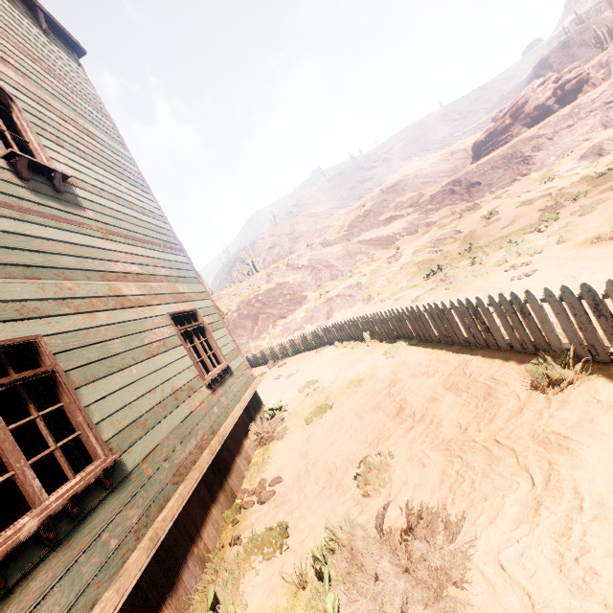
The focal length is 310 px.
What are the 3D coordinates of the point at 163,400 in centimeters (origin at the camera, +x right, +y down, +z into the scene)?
(-208, 137, 446)

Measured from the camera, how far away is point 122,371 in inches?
158

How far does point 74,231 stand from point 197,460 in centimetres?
381

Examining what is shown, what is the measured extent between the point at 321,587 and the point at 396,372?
455cm

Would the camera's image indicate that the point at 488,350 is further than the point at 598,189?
No

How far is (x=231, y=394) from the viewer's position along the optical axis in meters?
6.62

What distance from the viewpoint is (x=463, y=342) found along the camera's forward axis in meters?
6.12

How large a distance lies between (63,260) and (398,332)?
7504 mm

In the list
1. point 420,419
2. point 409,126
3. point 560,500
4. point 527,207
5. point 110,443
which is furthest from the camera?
point 409,126

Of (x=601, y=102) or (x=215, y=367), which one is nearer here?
(x=215, y=367)

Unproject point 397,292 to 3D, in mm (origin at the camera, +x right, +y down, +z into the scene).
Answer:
(5078, -771, 17016)

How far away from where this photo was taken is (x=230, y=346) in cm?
798

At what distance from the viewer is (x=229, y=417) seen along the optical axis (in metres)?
5.96

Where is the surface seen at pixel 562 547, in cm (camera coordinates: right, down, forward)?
(176, 165, 210)

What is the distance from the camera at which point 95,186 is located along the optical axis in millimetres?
5715

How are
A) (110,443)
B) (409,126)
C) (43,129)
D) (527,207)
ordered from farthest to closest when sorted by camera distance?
(409,126)
(527,207)
(43,129)
(110,443)

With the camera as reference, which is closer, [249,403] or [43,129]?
[43,129]

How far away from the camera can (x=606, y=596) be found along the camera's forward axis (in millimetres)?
1767

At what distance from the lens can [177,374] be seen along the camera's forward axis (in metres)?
5.13

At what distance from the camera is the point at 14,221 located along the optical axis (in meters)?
3.62

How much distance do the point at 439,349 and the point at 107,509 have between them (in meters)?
6.09

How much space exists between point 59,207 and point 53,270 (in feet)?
4.28

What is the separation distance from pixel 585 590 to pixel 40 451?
38.9 ft
